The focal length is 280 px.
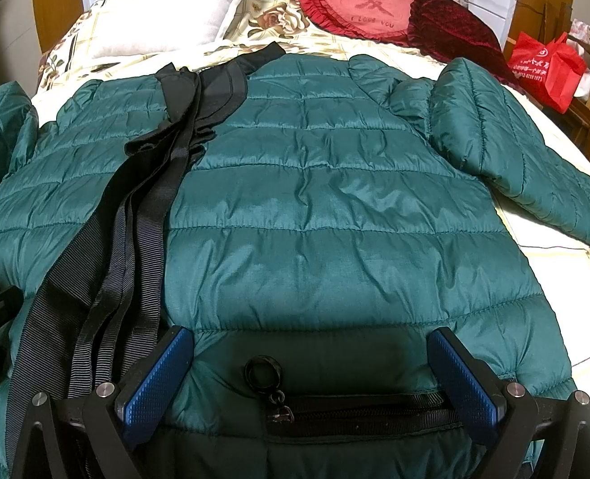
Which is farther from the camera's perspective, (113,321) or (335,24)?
(335,24)

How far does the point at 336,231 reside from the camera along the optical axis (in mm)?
129

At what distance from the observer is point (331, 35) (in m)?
0.69

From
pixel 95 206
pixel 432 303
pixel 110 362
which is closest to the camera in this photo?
pixel 110 362

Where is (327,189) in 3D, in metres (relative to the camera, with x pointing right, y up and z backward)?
(0.017, 0.027, -0.147)

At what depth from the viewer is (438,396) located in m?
0.08

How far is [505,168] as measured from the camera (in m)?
0.15

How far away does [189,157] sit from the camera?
16.1cm

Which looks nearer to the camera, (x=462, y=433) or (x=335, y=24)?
(x=462, y=433)

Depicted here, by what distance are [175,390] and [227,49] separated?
0.55m

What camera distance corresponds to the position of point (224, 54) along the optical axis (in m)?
0.41

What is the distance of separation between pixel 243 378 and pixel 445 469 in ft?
0.27

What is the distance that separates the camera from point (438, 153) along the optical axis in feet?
0.59

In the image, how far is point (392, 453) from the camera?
2.66 inches

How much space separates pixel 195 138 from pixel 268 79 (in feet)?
0.40

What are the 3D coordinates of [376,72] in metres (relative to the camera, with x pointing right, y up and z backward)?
(0.084, 0.179, -0.249)

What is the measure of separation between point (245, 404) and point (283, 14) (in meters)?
0.96

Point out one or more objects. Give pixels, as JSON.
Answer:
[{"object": "white pillow", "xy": [179, 9]}, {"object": "red bag", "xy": [547, 67]}, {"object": "red heart cushion", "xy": [363, 6]}, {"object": "dark red cushion", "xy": [453, 31]}]
